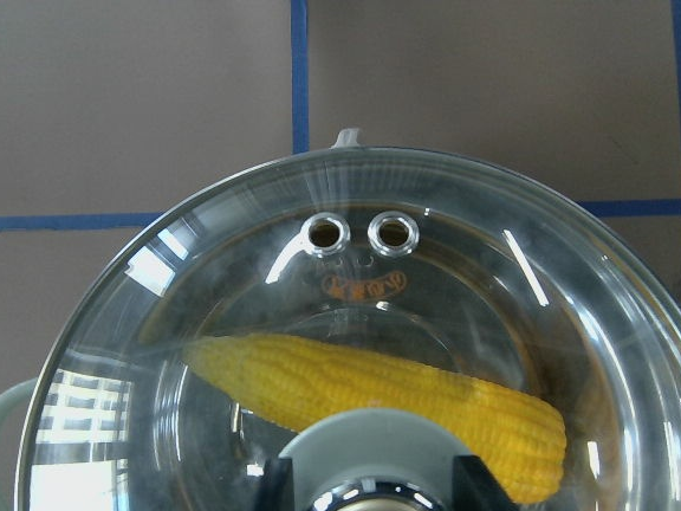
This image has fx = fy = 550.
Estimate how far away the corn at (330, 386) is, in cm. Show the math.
Actual size ≈ 17.3 cm
Edge pixels: (193, 342), (562, 461)
Size in pixels = √((562 - 193)² + (461 - 342)²) = 388 px
Distance from the camera = focal length × actual size / size in pixels = 550 × 17.3 / 388 = 24.5 cm
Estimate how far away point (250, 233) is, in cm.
23.7
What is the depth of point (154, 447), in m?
0.249
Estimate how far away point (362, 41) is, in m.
0.347
